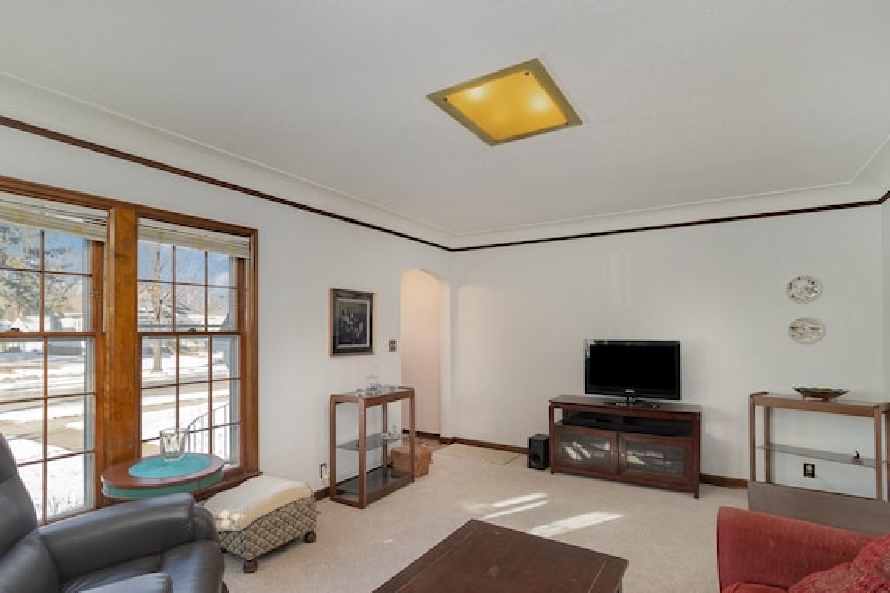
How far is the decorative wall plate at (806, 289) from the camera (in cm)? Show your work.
Endpoints: (785, 289), (823, 289)
Physical span: about 31.6 cm
Apparent span = 823 - 785 = 38 px
Focal length: about 480 px
Depth = focal length * physical span / apparent span = 480 * 31.6 / 38 = 399.2 cm
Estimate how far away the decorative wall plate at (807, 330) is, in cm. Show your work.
Endpoints: (788, 330), (826, 330)
Physical span: about 32.2 cm
Apparent span = 826 - 788 = 38 px
Depth = focal length * physical span / apparent span = 480 * 32.2 / 38 = 406.7 cm
